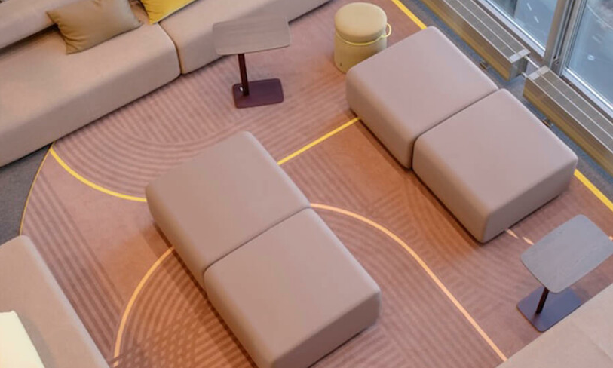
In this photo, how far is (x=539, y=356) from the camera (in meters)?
4.94

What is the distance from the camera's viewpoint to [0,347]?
15.7 ft

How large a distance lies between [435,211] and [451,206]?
185 millimetres

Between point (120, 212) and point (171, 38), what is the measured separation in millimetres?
1374

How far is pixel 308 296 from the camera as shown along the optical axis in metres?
5.27

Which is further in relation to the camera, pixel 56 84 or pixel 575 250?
pixel 56 84

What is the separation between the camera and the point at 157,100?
6.79m

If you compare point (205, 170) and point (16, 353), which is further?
point (205, 170)

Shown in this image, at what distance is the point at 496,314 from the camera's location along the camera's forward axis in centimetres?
563

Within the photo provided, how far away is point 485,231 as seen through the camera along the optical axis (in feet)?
18.9

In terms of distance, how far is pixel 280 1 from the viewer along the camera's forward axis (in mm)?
6923

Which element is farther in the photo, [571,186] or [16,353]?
[571,186]

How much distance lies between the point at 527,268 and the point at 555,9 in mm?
2059

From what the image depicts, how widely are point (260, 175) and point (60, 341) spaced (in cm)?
158

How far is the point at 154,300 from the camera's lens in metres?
5.82

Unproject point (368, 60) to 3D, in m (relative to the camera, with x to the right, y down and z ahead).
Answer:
(0.44, -0.87, 6.35)

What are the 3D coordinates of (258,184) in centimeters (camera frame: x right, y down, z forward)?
(-30, 0, 573)

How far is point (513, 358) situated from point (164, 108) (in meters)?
3.21

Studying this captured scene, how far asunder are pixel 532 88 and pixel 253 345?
2.89 m

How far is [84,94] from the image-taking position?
6414 millimetres

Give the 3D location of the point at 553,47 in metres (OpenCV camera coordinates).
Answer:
(1.79, -0.99, 6.44)
